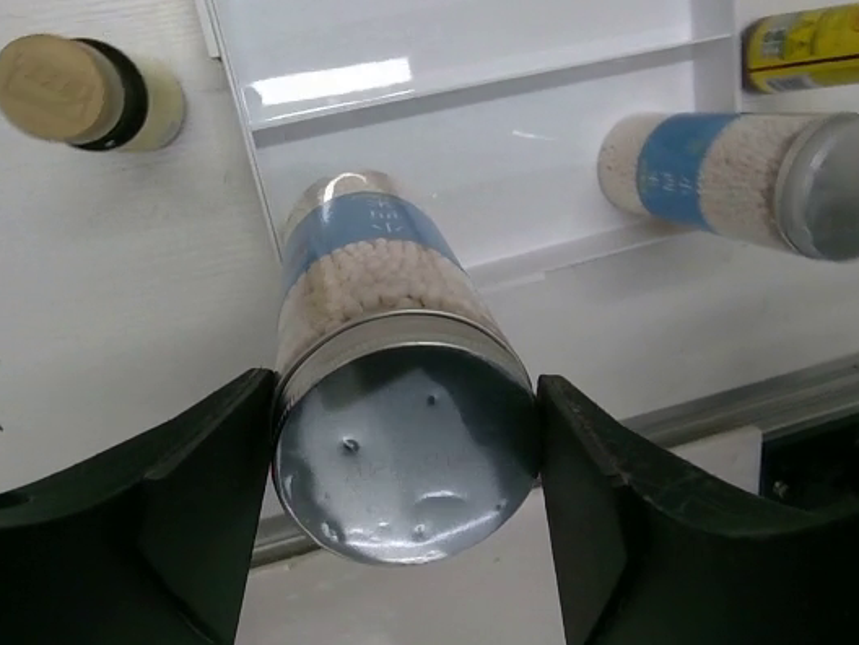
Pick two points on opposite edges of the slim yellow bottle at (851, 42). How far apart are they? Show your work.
Physical span ≈ 3.8 cm
Edge pixels: (846, 6), (857, 81)
Span in the image = √((857 − 846)² + (81 − 6)²) = 76 px
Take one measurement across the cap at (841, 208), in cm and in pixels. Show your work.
Physical span ≈ 5.5 cm
Edge pixels: (833, 259), (857, 115)
Span in the image = √((857 − 833)² + (259 − 115)²) = 146 px
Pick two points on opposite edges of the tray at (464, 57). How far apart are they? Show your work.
Physical span ≈ 27.1 cm
Edge pixels: (236, 103), (737, 103)
Span in the image = 737 − 236 = 501 px
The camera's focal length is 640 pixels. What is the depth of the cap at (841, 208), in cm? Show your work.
Distance from the camera = focal length × physical span ÷ span in the image = 640 × 5.5 ÷ 146 = 24.1 cm
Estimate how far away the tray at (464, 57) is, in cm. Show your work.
Distance from the camera = focal length × physical span ÷ span in the image = 640 × 27.1 ÷ 501 = 34.6 cm
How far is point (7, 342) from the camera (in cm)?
32.2
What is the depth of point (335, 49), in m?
0.319
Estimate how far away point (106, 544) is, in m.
0.072
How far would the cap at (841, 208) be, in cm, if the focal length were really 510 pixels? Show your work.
Distance from the camera = focal length × physical span ÷ span in the image = 510 × 5.5 ÷ 146 = 19.2 cm
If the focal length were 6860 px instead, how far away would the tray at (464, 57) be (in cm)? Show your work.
Distance from the camera = focal length × physical span ÷ span in the image = 6860 × 27.1 ÷ 501 = 371.1 cm
